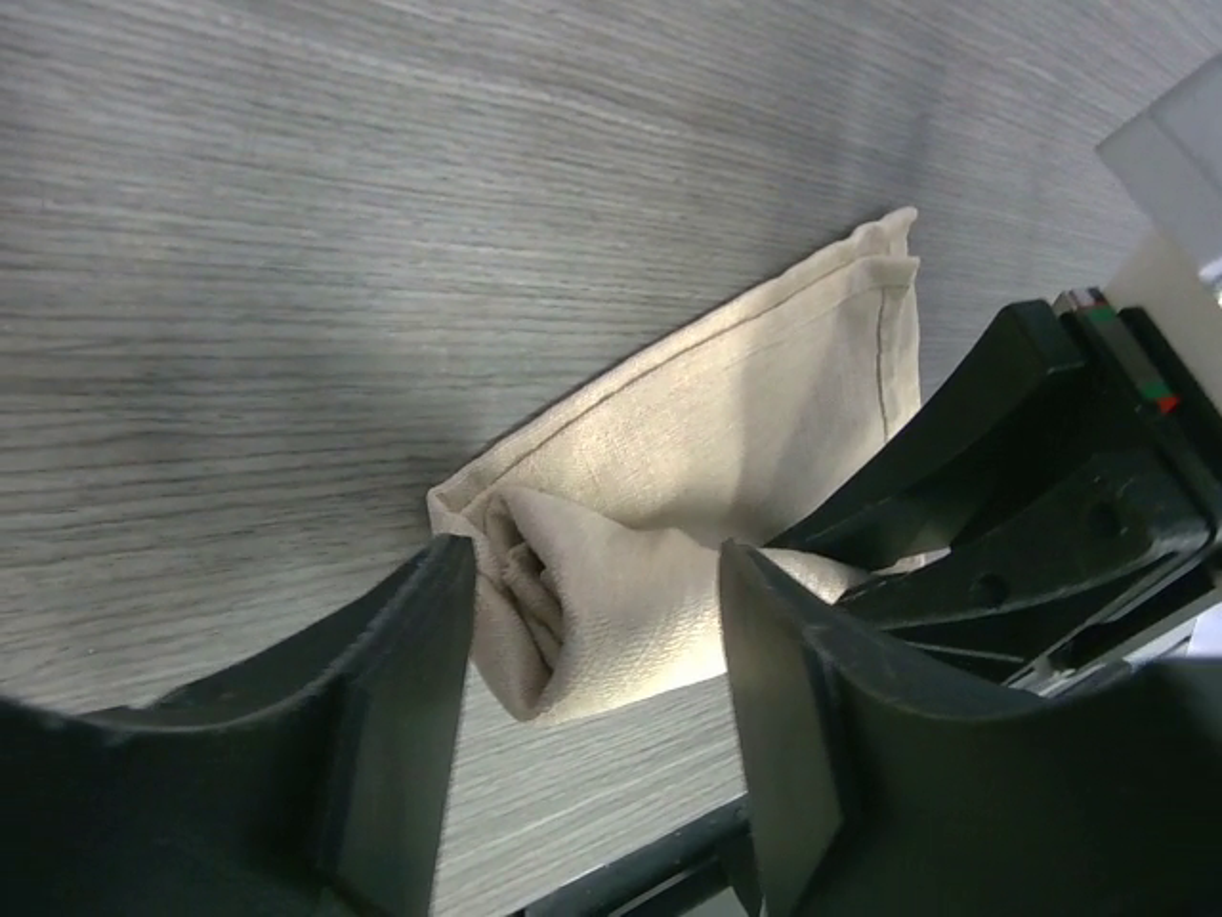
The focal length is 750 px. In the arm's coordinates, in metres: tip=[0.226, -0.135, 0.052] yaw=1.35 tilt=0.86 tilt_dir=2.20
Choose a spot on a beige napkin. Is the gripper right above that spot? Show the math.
Beige napkin: pixel (722, 430)
Where the gripper would land: (500, 506)
Gap right in the image ≈ 0.079 m
Gap up in the image ≈ 0.006 m
Image right, in the arm's axes = (cos(yaw), sin(yaw)) = (cos(1.35), sin(1.35)) = (0.219, 0.976)
Image up, in the arm's axes = (-sin(yaw), cos(yaw)) = (-0.976, 0.219)
Move = gap right × image right + gap up × image up = 0.079 × (0.219, 0.976) + 0.006 × (-0.976, 0.219) = (0.011, 0.078) m
Goal = tip + move = (0.226, -0.135) + (0.011, 0.078) = (0.237, -0.057) m
Length of the move = √(0.011² + 0.078²) = 0.079 m
Lined up (within 0.02 m)? 0.079 ≥ 0.02, so no
